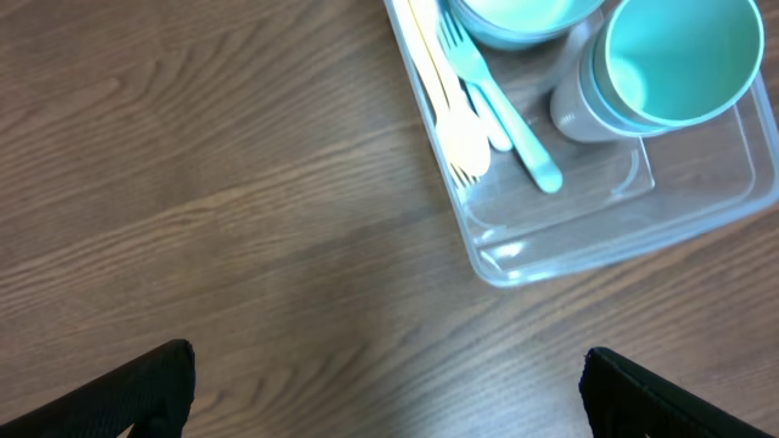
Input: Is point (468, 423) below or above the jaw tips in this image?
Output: Below
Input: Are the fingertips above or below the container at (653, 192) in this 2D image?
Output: Below
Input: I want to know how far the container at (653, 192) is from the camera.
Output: Approximately 315 mm
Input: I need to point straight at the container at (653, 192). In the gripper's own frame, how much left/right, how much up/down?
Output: 210 mm right, 46 mm down
